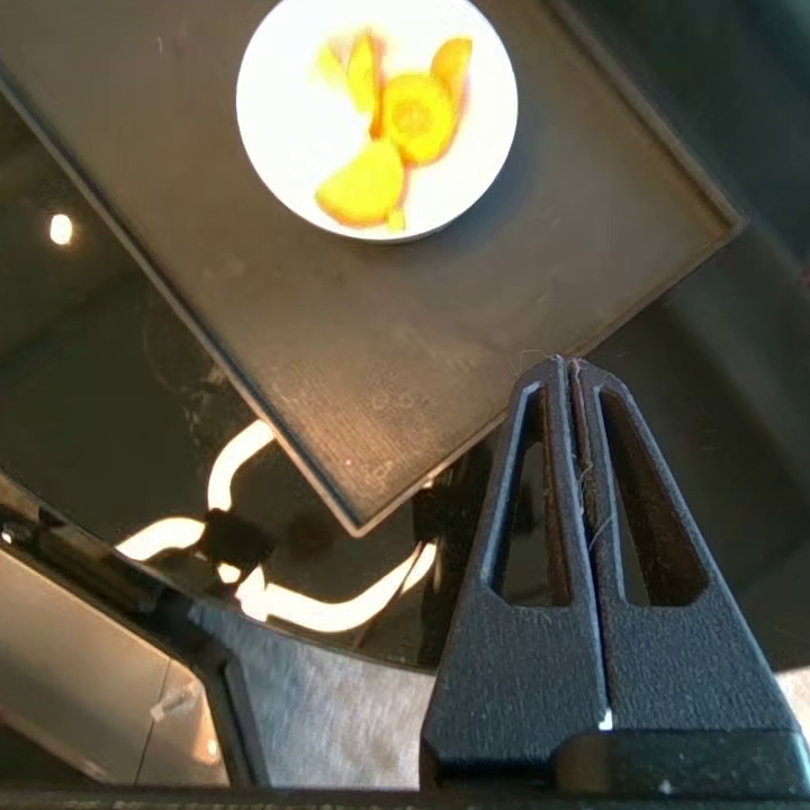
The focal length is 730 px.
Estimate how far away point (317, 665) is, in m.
0.821
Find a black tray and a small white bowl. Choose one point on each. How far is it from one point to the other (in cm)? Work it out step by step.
Black tray: at (376, 339), depth ≈ 36.0 cm
Small white bowl: at (300, 127), depth ≈ 35.2 cm
Gap across the image ≈ 10.9 cm
Depth gap = 36.0 − 35.2 = 0.8 cm
Distance = √(gap across the image² + depth gap²) = √(10.9² + 0.8²) = 10.9 cm
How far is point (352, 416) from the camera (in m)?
0.357
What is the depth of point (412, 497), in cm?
36.0
